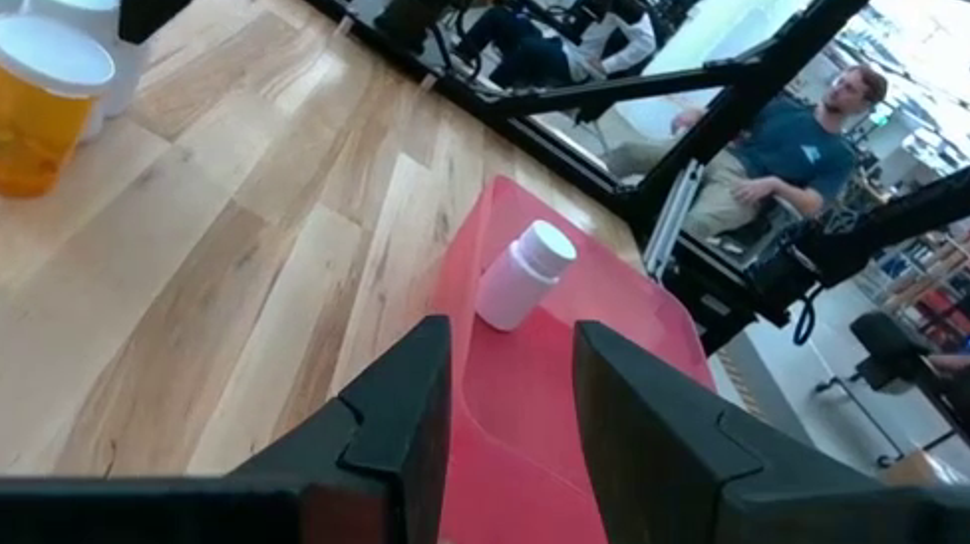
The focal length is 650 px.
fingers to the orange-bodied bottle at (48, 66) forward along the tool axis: 0.16 m.
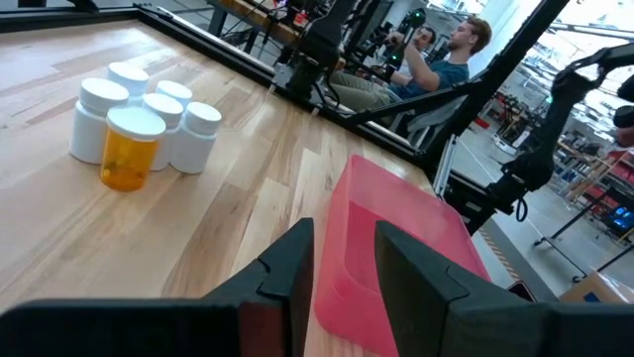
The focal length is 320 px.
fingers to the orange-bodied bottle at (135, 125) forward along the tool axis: 0.17 m.
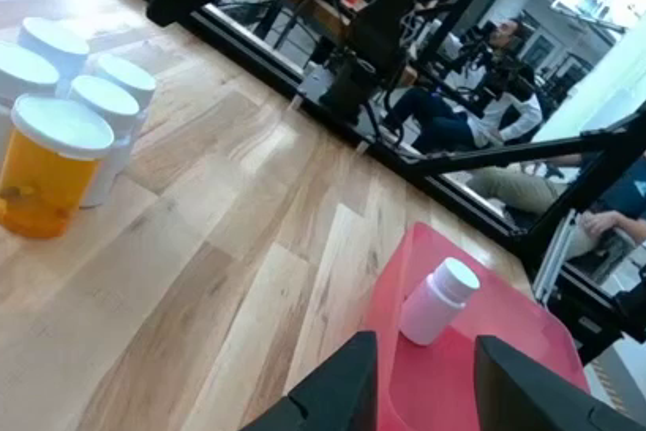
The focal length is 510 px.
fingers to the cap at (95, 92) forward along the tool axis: 0.21 m.
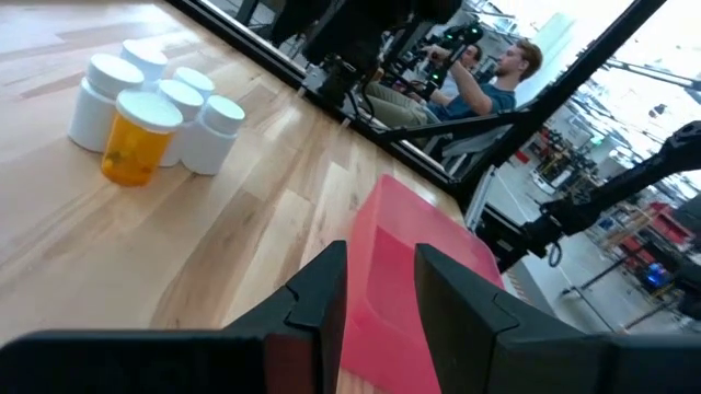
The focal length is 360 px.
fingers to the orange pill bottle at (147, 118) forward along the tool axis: 0.17 m.
